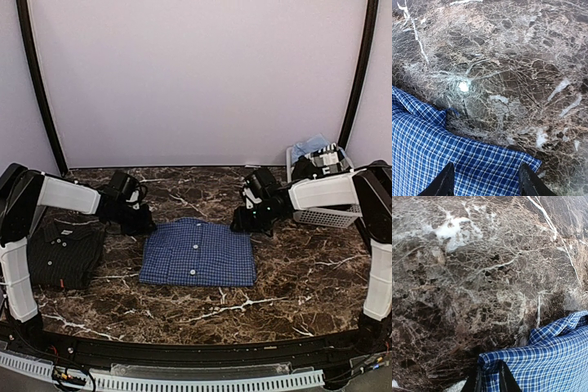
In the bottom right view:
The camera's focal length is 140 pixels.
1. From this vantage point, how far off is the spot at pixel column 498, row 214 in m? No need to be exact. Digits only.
0.10
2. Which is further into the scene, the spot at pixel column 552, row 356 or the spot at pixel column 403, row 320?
spot at pixel column 552, row 356
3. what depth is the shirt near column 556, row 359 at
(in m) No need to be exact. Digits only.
0.10
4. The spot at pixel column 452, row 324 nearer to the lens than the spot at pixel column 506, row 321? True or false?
True
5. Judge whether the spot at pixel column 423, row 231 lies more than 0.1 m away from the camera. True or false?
False
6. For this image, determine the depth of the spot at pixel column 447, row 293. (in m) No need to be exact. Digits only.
0.08
